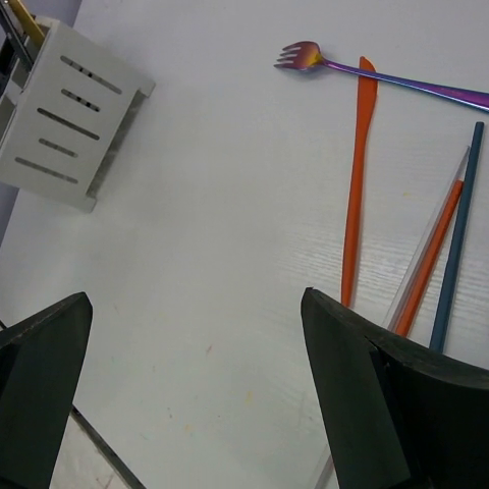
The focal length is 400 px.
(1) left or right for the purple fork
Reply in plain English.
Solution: To bring the tool in line with the purple fork, nudge it right.
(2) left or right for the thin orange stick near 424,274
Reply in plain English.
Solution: To bring the tool in line with the thin orange stick near 424,274, nudge it right.
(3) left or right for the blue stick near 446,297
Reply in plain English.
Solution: To bring the tool in line with the blue stick near 446,297, nudge it right.
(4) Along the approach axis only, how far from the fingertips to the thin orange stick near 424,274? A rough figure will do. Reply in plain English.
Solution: Looking down the gripper's axis, the fingertips are behind the thin orange stick near 424,274 by 2 inches.
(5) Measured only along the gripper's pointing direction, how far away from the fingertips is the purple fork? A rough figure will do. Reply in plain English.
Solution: Counting only the direction the gripper points, the purple fork is ahead of the jaw tips by 9 inches.
